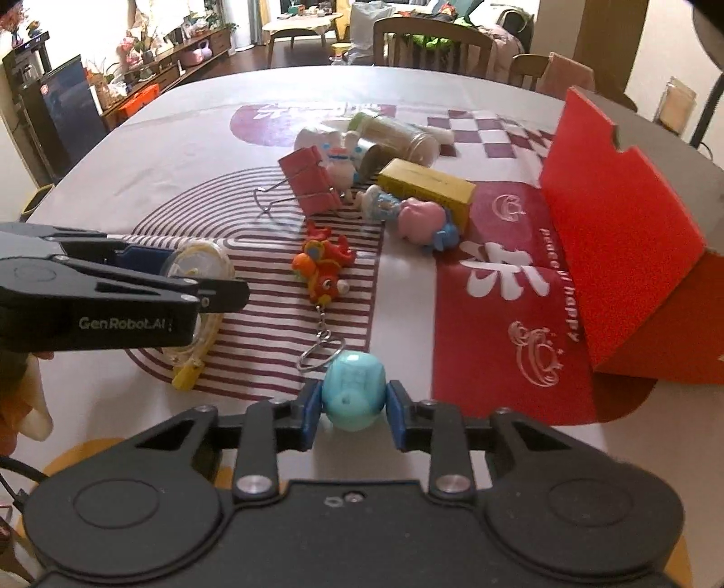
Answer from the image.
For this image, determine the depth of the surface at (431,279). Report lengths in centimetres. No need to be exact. 21 cm
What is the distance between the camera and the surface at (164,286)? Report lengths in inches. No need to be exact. 5 in
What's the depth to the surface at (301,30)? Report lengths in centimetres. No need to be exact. 227 cm
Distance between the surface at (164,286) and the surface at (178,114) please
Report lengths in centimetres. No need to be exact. 46 cm
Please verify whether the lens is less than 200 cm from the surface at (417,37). Yes
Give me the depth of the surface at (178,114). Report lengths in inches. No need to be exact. 16 in
